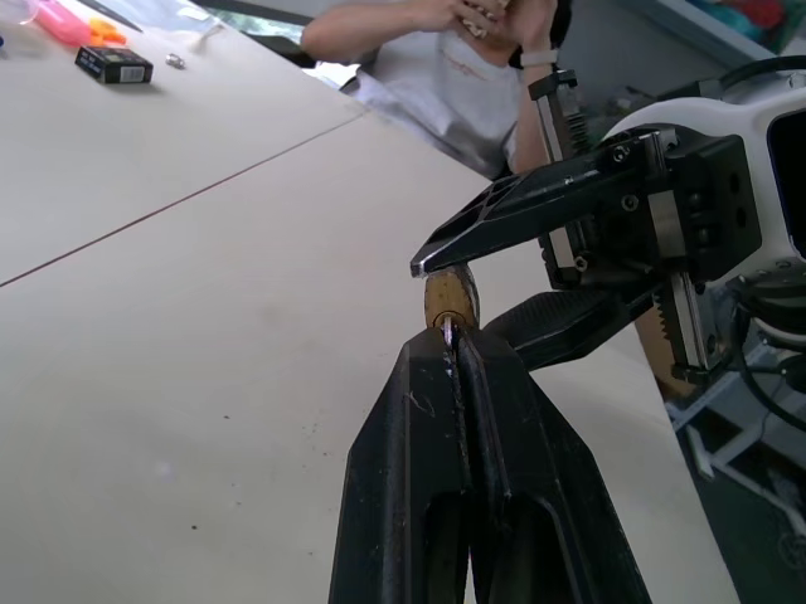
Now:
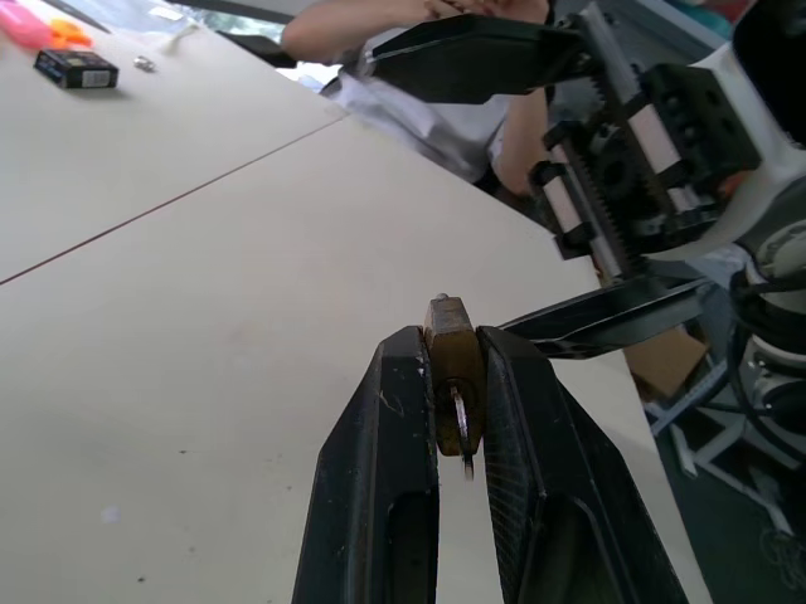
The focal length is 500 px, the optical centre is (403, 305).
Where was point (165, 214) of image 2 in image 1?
[201, 201]
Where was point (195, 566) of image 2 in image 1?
[244, 520]
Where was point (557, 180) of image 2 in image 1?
moved
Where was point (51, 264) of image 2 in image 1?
[99, 244]
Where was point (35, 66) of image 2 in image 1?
[76, 62]
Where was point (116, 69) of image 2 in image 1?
[150, 66]
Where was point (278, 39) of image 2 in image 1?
[298, 40]
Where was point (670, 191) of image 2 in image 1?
moved
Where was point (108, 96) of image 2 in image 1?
[143, 91]
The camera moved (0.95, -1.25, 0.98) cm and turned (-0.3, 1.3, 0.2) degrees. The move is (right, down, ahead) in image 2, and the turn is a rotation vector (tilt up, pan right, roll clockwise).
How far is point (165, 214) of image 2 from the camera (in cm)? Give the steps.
In image 1: (201, 201)
Lens distortion: small
With the camera's turn undone = (201, 201) rotated by (0.3, -1.3, -0.2) degrees = (187, 198)
Parallax in x = 187 - 165 = 22 px
Pixels from centre = 187 - 403 = -216 px
Depth = (focal length × move right - pixels from centre × move ahead) / parallax = (500 × 0.95 - (-216) × 0.98) / 22 = (475 - (-211.68)) / 22 = 686.68 / 22 = 31.2 cm
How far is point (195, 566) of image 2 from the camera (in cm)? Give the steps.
In image 1: (244, 520)
Lens distortion: small
With the camera's turn undone = (244, 520) rotated by (0.3, -1.3, -0.2) degrees = (233, 519)
Parallax in y = 519 - 566 = -47 px
Pixels from centre = 519 - 305 = 214 px
Depth = (focal length × move down - pixels from centre × move ahead) / parallax = (500 × (-1.25) - 214 × 0.98) / (-47) = (-625 - 209.72) / (-47) = -834.72 / (-47) = 17.8 cm
